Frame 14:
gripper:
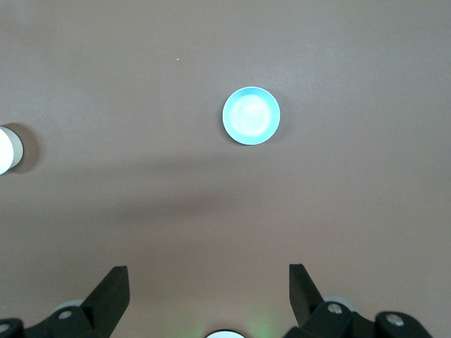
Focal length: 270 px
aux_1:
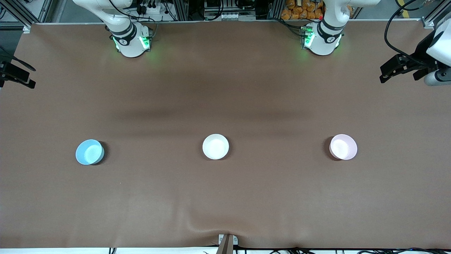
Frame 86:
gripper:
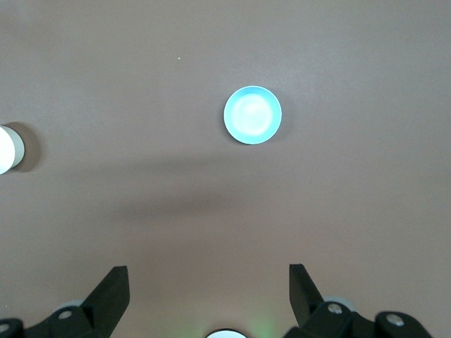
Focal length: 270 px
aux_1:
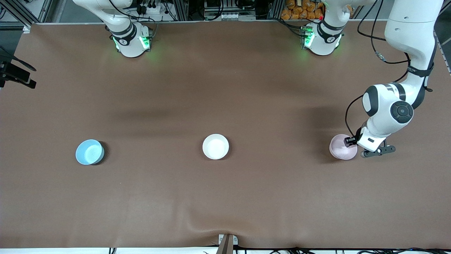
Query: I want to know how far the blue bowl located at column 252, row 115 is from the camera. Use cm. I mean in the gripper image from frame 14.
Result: 61
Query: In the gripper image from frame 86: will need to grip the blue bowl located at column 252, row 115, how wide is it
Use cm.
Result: 12
